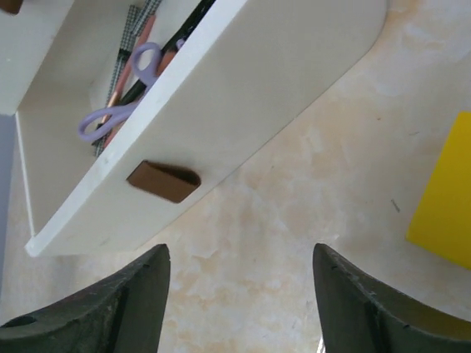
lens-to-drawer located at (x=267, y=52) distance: 14.9 centimetres.
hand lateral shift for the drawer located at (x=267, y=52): Right by 1.1 centimetres.
